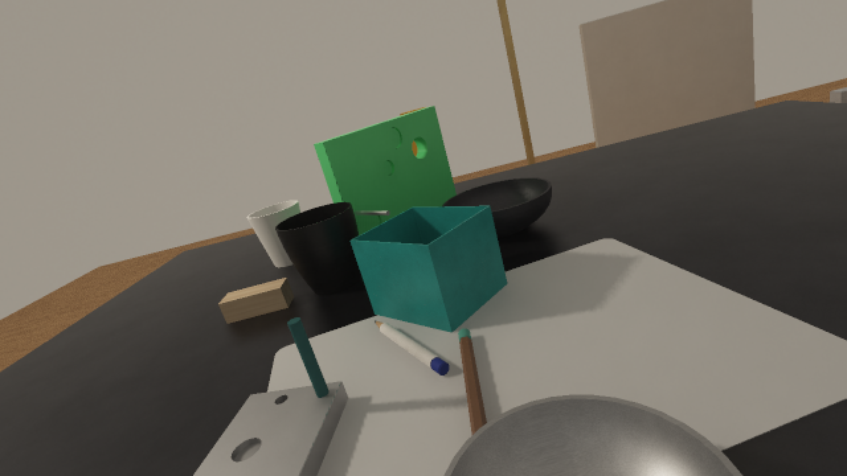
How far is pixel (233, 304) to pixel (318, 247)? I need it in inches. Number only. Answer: 5.0
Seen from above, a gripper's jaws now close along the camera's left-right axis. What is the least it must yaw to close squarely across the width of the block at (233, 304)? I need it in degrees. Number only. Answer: 88
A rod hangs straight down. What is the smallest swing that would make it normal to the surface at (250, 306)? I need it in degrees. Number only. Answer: 90
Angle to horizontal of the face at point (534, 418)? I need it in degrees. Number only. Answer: 68
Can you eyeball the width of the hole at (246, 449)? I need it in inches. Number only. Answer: 0.7
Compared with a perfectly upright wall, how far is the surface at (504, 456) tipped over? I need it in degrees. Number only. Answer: 37
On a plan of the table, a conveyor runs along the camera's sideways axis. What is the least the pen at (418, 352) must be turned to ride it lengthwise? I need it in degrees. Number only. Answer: 58
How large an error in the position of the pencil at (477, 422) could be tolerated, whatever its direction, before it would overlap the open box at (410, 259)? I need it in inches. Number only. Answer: 0.6
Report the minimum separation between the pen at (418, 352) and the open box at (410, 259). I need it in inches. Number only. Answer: 0.6
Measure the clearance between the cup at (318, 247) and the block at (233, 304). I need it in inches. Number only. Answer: 0.7
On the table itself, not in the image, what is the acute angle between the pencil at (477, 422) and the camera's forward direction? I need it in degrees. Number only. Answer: 5
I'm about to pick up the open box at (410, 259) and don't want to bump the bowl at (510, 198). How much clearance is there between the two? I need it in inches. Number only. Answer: 2.4
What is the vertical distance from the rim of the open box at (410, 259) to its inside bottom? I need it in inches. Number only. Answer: 3.1
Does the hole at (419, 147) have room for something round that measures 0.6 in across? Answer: Yes.
